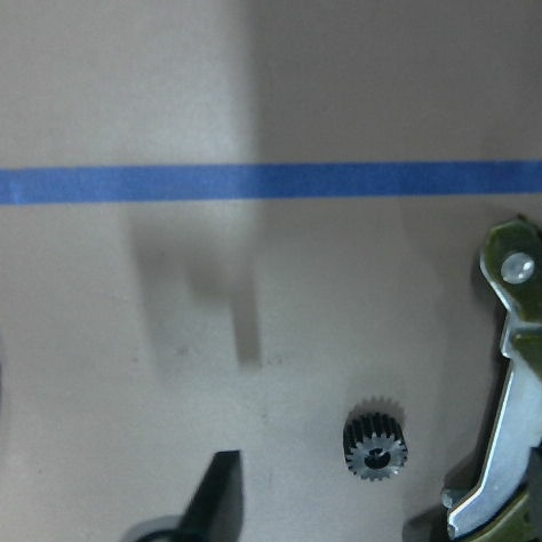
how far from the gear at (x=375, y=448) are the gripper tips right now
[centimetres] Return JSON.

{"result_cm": 2.4}

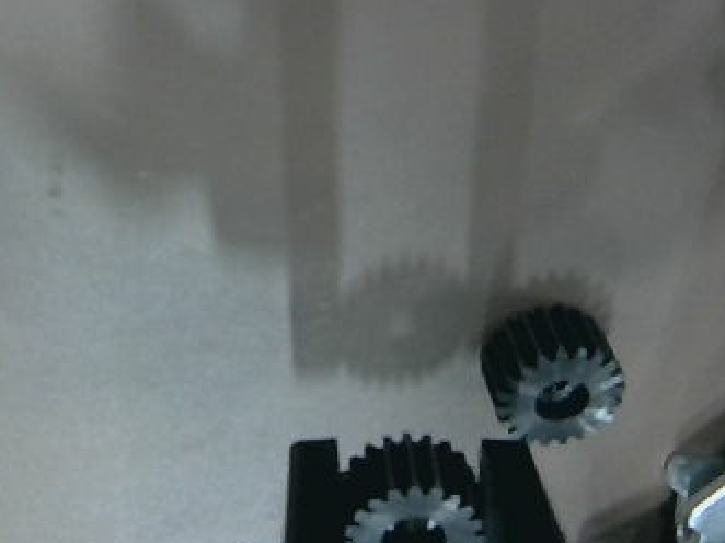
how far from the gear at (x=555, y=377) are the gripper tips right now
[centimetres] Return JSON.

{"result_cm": 3.1}

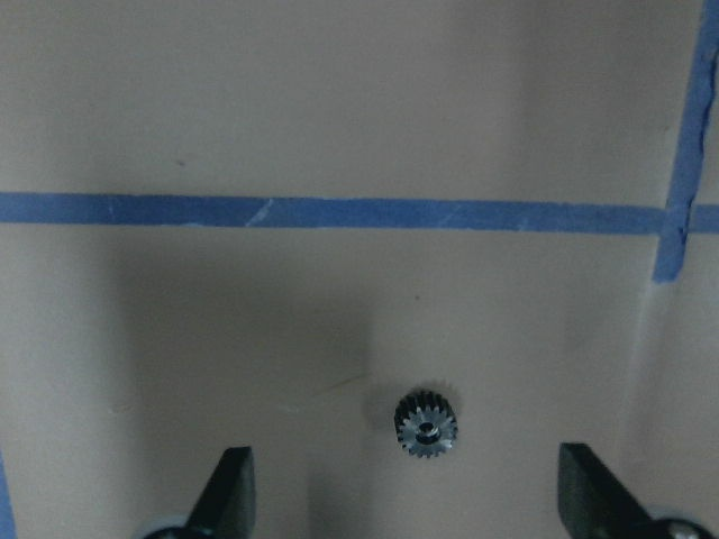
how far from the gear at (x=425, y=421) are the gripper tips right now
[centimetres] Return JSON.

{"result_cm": 2.6}

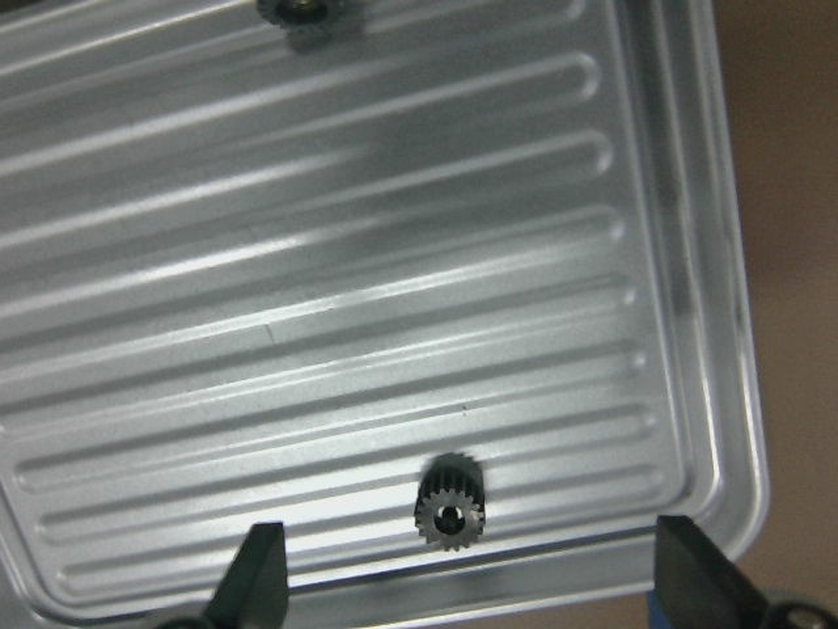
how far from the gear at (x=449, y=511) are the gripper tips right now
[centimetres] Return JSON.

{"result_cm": 2.6}

